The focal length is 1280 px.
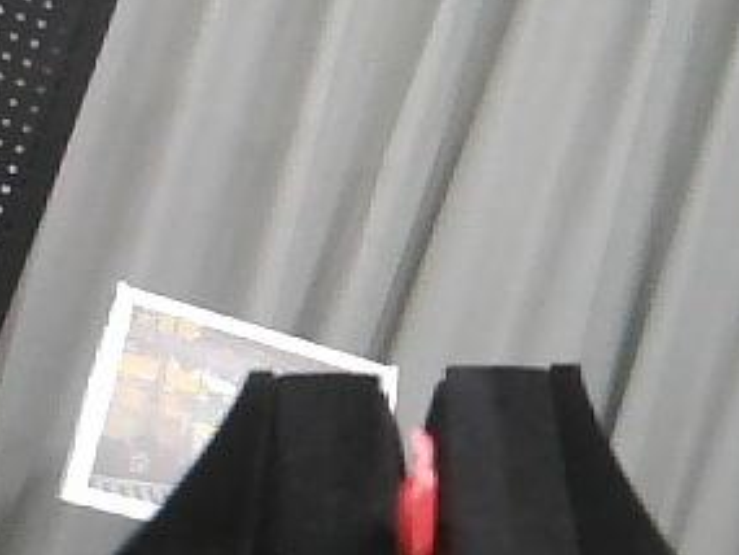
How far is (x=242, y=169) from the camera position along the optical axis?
1581 mm

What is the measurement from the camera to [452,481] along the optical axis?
0.094 m

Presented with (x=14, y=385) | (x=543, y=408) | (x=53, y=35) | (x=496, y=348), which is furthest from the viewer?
(x=496, y=348)

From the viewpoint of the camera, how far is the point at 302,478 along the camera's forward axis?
0.317 ft

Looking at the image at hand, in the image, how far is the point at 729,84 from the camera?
68.33 inches

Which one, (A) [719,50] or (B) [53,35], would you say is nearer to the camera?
(B) [53,35]

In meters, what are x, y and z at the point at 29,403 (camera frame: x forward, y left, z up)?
(1.539, 0.396, -0.144)

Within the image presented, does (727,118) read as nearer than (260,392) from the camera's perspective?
No

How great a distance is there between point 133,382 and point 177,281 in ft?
1.450

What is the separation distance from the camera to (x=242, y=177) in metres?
1.581

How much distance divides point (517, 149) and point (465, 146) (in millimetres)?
71

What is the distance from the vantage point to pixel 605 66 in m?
1.713

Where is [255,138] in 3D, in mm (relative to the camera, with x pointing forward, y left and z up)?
(1583, 142, 172)

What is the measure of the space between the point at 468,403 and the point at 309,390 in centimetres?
1.5

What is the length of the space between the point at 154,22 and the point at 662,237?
74.0cm

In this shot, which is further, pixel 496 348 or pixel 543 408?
pixel 496 348

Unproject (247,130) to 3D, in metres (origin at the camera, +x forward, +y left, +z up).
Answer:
(1.583, 0.151, 0.182)

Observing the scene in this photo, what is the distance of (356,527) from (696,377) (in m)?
1.726

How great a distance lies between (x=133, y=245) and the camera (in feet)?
5.072

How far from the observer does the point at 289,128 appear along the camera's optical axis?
1588 mm

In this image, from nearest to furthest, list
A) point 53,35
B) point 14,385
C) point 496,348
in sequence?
point 53,35, point 14,385, point 496,348

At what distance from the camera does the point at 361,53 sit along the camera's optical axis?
1.611m

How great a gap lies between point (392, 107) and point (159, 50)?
302 mm
